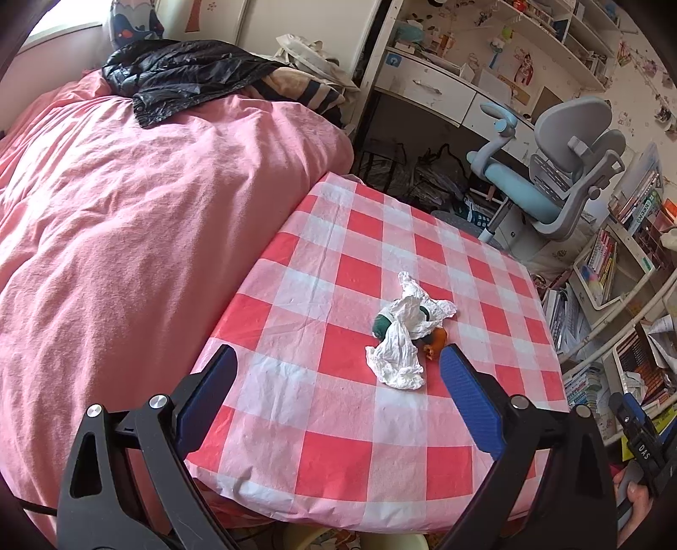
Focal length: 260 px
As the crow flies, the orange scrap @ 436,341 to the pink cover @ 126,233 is 33.2 centimetres.
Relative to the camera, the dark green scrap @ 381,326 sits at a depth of 25.0 centimetres.
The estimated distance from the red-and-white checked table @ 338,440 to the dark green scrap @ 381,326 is 11.7 centimetres.
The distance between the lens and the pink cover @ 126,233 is 18.2 centimetres.
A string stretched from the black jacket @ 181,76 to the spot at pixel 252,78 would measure 20.6 centimetres.
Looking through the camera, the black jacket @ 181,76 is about 43.2 centimetres away.
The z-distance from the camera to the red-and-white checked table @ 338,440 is 17.9 centimetres.
